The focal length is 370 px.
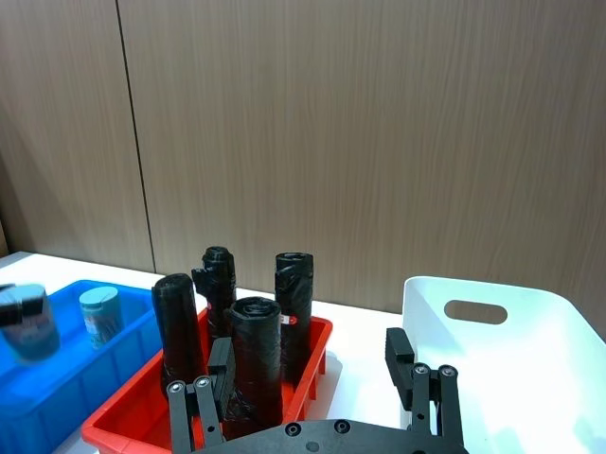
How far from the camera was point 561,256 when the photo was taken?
512 mm

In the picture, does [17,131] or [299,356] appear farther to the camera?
[17,131]

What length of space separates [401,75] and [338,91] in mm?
89

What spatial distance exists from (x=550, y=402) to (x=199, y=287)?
0.43 meters

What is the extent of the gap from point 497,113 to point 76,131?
0.72m

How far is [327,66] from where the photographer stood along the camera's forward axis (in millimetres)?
535

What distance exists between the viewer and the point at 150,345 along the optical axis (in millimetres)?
498

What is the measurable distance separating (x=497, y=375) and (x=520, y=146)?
30.0cm

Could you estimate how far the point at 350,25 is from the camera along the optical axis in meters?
0.51

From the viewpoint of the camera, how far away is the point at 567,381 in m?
0.41

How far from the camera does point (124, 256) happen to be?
2.511ft

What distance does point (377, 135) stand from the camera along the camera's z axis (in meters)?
0.54

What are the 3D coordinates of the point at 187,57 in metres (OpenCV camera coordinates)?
(-0.182, -0.275, 0.595)

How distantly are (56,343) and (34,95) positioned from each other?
0.53 meters

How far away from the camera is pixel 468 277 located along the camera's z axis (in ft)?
1.86

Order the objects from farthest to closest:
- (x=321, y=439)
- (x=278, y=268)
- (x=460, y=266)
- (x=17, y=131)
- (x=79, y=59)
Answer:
(x=17, y=131) → (x=79, y=59) → (x=460, y=266) → (x=278, y=268) → (x=321, y=439)

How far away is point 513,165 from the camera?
49.7 cm

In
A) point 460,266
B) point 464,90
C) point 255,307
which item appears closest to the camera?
point 255,307

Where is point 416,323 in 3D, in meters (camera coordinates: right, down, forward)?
(0.157, 0.131, 0.509)

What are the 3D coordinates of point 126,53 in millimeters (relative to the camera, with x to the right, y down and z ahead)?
(-294, -294, 621)

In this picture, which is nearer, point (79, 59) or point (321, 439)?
point (321, 439)

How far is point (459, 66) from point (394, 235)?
0.25 metres
